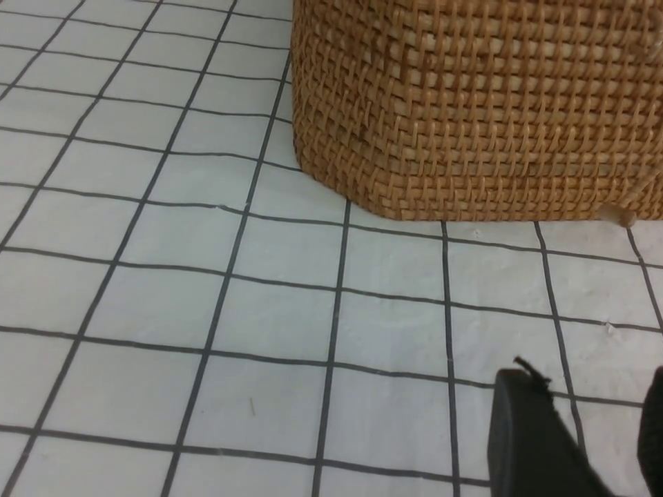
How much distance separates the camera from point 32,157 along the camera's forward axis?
312mm

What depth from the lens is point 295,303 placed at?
0.862ft

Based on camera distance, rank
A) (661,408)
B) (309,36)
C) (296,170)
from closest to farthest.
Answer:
(661,408) → (309,36) → (296,170)

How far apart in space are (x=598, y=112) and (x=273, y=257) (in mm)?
154

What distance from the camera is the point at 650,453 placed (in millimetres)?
107

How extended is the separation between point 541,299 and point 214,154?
177mm

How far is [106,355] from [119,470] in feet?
0.154

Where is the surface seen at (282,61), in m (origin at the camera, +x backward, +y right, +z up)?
(-0.397, -0.031, 0.118)

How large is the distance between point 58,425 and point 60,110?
19.0 cm

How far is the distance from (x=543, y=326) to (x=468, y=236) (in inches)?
2.29

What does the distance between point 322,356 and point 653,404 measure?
0.497 feet

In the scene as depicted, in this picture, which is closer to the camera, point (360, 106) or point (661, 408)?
point (661, 408)

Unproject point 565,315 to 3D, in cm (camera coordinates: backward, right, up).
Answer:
(-27.2, 10.3, -2.9)

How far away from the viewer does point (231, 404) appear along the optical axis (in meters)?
0.228

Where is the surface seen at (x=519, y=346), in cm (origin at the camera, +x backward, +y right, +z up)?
(-25.7, 7.8, -4.1)

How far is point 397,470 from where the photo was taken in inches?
8.51

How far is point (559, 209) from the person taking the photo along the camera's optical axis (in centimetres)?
30.4

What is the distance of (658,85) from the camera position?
0.258 metres

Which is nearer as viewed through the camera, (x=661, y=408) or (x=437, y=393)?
(x=661, y=408)

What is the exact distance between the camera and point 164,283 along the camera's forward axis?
0.264m

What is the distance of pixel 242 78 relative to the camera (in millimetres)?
379

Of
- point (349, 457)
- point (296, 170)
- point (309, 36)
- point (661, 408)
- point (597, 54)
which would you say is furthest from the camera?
point (296, 170)

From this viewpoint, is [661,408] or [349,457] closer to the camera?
[661,408]
